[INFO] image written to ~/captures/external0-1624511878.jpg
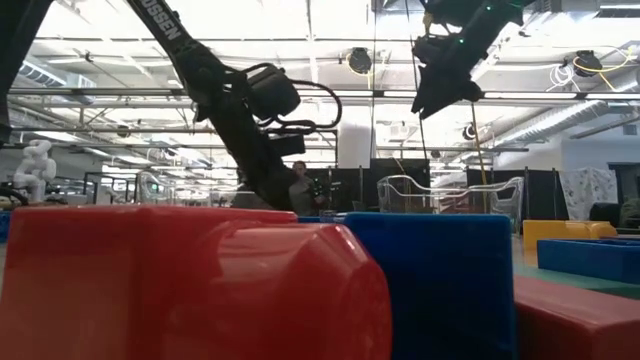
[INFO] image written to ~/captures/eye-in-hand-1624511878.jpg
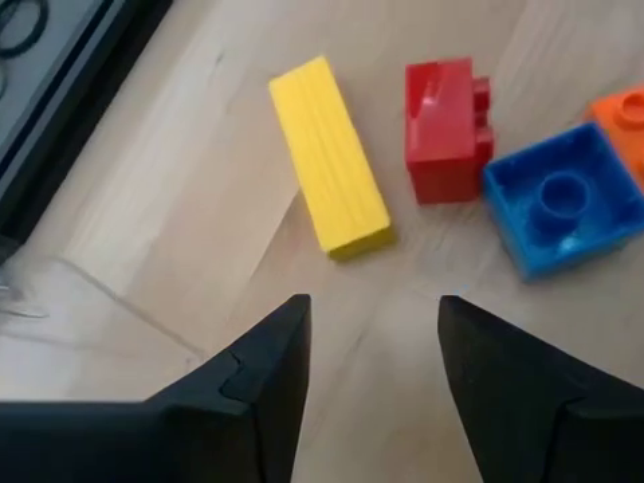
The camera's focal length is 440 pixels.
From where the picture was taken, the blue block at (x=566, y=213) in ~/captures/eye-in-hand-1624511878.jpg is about 0.11 metres away.
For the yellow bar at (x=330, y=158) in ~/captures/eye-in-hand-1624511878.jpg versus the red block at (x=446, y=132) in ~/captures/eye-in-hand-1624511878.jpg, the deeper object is the yellow bar.
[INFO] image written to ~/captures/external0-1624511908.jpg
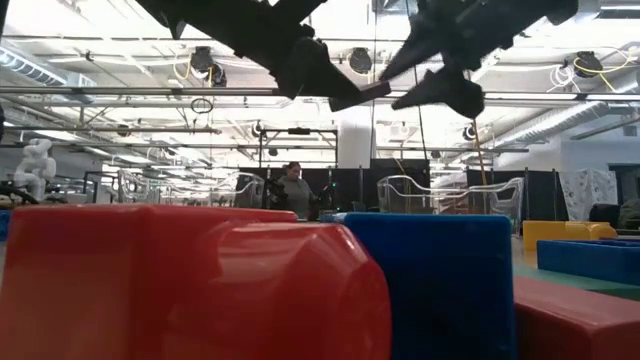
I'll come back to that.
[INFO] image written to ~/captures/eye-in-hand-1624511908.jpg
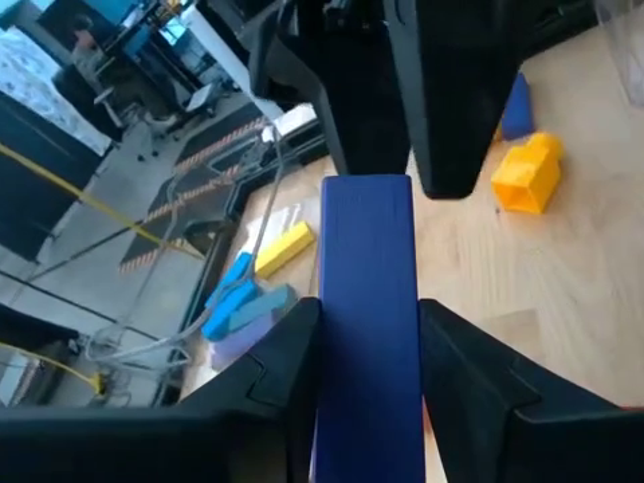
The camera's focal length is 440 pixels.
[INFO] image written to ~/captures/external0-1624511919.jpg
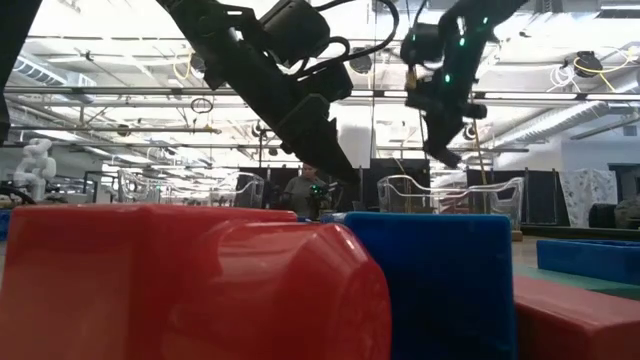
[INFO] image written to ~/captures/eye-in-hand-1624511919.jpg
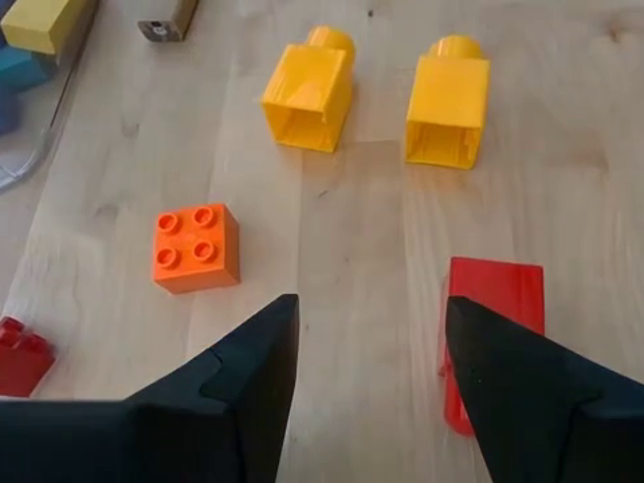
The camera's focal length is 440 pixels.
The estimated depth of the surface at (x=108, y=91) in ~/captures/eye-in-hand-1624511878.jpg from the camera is 0.20 metres.
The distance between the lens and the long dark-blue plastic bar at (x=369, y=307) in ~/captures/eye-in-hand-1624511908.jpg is 0.10 metres.
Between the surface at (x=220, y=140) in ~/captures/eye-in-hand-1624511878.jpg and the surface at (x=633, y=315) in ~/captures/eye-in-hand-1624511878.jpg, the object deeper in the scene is the surface at (x=220, y=140) in ~/captures/eye-in-hand-1624511878.jpg.
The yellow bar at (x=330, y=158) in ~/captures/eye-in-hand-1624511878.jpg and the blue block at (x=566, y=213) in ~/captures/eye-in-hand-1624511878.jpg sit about 0.07 metres from each other.
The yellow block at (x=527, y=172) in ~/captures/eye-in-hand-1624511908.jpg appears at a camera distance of 0.30 metres.
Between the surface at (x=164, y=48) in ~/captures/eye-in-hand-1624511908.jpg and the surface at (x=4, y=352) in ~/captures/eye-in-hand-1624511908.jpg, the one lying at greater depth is the surface at (x=164, y=48) in ~/captures/eye-in-hand-1624511908.jpg.
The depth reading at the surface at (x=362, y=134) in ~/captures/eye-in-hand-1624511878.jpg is 0.15 metres.
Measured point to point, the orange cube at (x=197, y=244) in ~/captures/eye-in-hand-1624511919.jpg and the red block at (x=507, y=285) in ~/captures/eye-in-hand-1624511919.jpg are 0.12 metres apart.
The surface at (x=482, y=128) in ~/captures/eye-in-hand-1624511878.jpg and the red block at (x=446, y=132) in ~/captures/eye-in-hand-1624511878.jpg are 0.01 metres apart.
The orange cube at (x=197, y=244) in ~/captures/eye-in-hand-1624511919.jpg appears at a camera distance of 0.18 metres.
